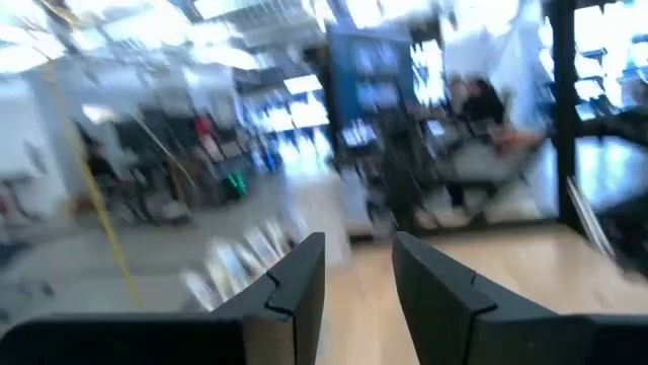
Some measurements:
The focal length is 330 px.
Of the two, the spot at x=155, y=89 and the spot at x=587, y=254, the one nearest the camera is the spot at x=587, y=254.
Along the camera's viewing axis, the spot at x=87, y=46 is 4.24 m out.
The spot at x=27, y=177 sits 4.23 m from the camera.
